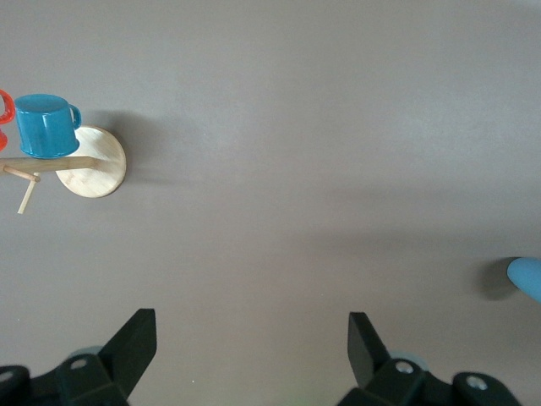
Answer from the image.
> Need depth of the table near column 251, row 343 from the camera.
Roughly 25.8 in.
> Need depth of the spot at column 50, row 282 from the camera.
Roughly 25.3 in.
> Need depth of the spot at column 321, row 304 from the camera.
Roughly 25.2 in.
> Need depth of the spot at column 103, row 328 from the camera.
Roughly 25.8 in.
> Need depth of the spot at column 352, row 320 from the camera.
Roughly 5.5 in.
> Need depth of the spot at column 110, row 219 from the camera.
Roughly 24.4 in.
